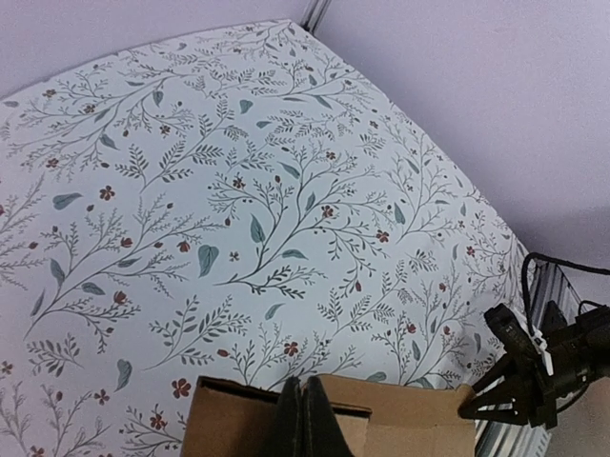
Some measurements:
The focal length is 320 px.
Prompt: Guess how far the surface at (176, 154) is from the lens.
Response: 34.0 centimeters

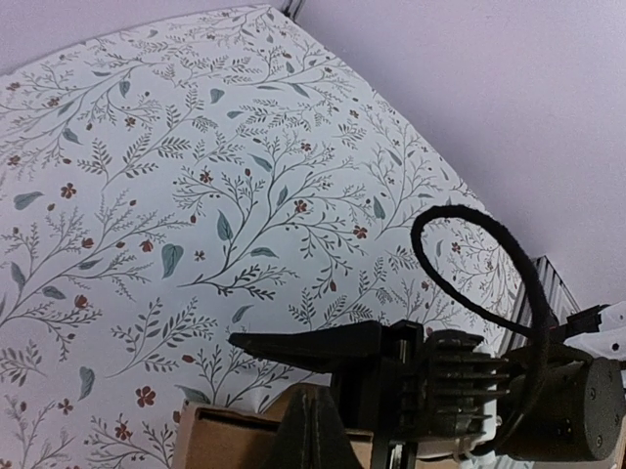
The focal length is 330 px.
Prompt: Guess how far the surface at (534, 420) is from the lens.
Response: 12.3 centimeters

